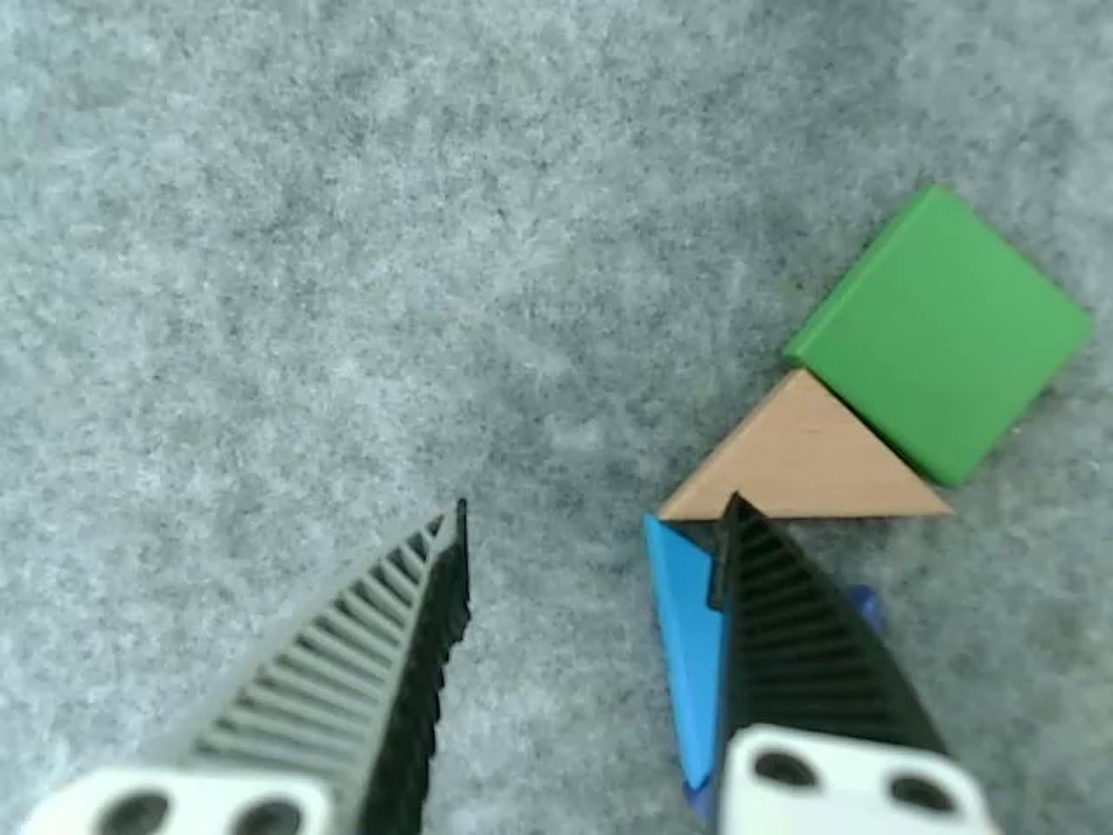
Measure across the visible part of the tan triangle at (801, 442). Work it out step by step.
Real span: about 2.4 cm
Edges: (800, 369), (803, 517)
Span in pixels = sqrt((803 - 800)^2 + (517 - 369)^2) = 148 px
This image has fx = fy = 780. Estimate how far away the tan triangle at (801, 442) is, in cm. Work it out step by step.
Depth = focal length * real span / span in pixels = 780 * 2.4 / 148 = 12.6 cm
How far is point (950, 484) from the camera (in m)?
0.13
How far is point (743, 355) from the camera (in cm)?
13.5
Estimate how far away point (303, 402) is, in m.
0.14
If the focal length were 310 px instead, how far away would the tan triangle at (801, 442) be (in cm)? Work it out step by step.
Depth = focal length * real span / span in pixels = 310 * 2.4 / 148 = 5.0 cm
